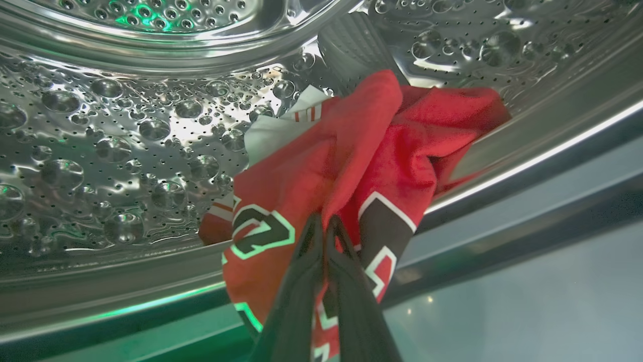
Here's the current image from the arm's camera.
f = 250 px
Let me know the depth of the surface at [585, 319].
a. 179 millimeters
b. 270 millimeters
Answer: b.
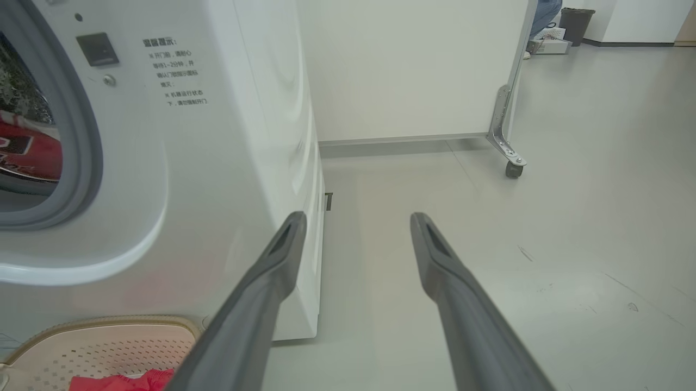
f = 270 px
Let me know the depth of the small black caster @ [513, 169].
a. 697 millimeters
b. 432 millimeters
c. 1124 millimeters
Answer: a.
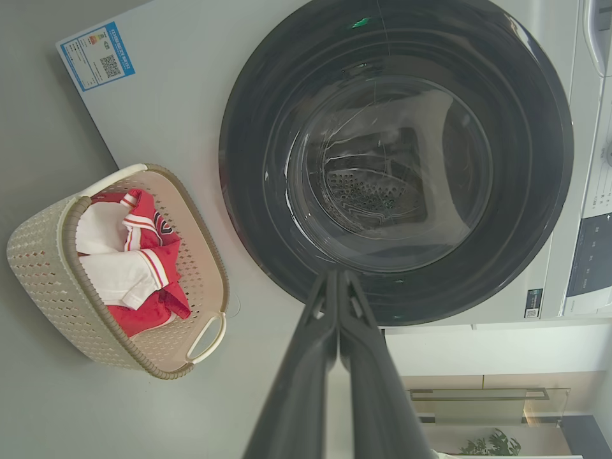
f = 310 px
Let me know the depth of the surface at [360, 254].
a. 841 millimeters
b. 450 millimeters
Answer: b.
